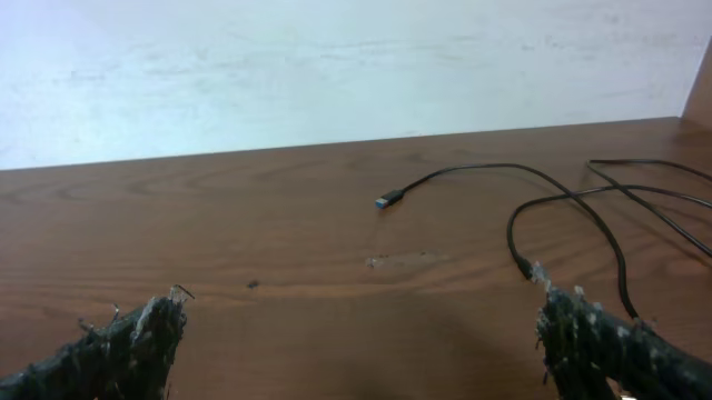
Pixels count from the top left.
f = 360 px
### Which way should the end effector shift to line up with the blue-tipped USB plug near (392, 198), left or right?
right

### 0.51 metres forward along the gripper axis — would that still leave it short of the blue-tipped USB plug near (392, 198)? (Y/N)
N

